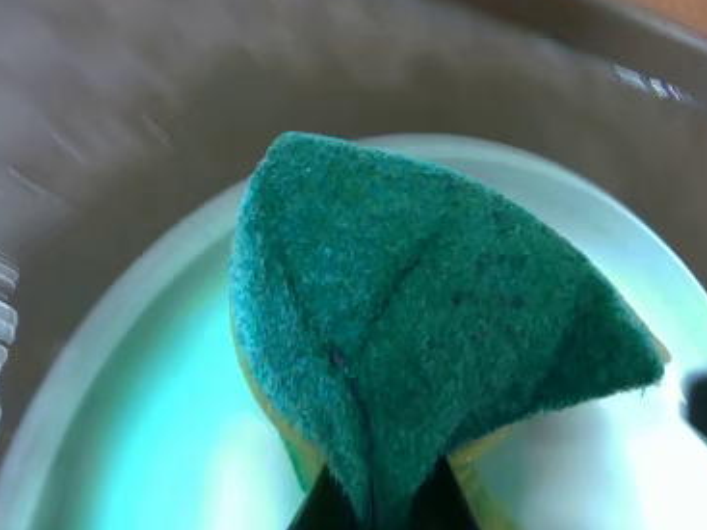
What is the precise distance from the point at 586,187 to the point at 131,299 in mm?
132

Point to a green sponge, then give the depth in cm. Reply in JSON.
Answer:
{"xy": [409, 309], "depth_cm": 9.0}

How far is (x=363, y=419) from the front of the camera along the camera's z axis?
0.280 feet

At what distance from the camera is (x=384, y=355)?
0.088 meters

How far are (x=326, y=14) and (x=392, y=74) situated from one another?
0.023 m

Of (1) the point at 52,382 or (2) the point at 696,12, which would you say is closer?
(1) the point at 52,382

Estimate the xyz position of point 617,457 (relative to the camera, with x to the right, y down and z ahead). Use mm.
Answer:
(76, 56, 175)

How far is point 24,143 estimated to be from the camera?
0.445 feet

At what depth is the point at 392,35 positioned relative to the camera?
0.569ft

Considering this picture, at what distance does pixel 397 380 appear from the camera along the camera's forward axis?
0.285ft

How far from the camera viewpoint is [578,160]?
0.188m

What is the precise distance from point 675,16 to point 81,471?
0.238 metres

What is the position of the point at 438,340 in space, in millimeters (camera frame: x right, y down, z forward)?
(12, 11, 89)

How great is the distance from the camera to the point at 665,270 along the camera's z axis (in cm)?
19.1

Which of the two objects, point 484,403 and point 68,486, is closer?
point 484,403

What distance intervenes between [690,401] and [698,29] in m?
0.144

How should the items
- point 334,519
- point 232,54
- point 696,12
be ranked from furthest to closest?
point 696,12 → point 232,54 → point 334,519

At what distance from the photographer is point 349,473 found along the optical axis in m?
0.081
